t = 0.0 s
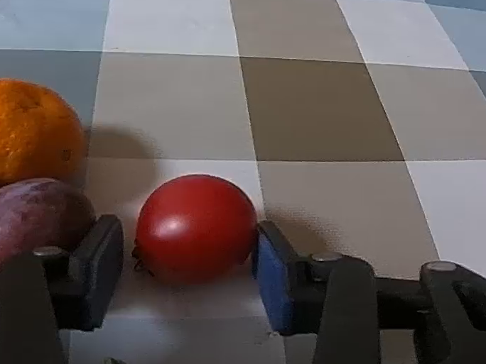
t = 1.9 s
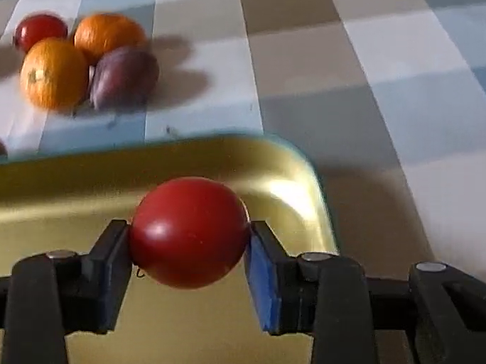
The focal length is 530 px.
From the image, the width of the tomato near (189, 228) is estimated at 3.0 cm.
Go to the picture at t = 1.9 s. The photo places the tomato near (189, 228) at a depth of 12.5 cm.
